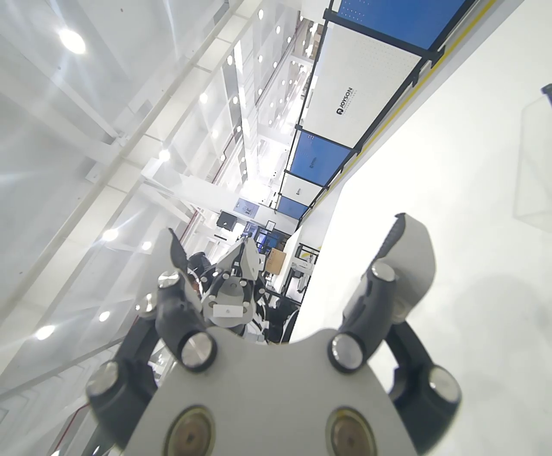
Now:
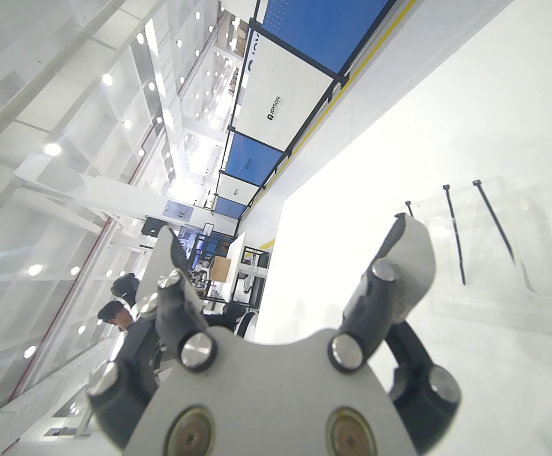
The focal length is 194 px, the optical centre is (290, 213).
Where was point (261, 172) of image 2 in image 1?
[326, 171]
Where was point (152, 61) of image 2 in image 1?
[237, 77]
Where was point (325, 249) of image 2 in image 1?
[385, 225]
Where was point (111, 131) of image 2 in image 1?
[203, 140]
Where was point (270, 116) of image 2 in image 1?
[339, 111]
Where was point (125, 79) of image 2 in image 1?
[217, 96]
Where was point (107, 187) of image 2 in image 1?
[198, 183]
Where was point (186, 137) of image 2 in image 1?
[259, 142]
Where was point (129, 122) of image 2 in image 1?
[216, 132]
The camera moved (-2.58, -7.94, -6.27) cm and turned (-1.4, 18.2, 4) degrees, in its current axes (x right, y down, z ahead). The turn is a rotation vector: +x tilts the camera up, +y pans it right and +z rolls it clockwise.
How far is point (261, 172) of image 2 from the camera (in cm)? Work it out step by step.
In image 1: (326, 171)
Lens distortion: small
Corrected for the turn = (326, 171) rotated by (1.4, -18.2, -4) degrees = (261, 166)
Disparity in y = 166 - 172 = -6 px, too small to triangulate
Estimated depth ≈ 361.9 cm
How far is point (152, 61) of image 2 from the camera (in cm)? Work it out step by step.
In image 1: (237, 77)
Lens distortion: small
Corrected for the turn = (237, 77) rotated by (1.4, -18.2, -4) degrees = (147, 53)
Disparity in y = 53 - 61 = -8 px, too small to triangulate
Estimated depth ≈ 365.3 cm
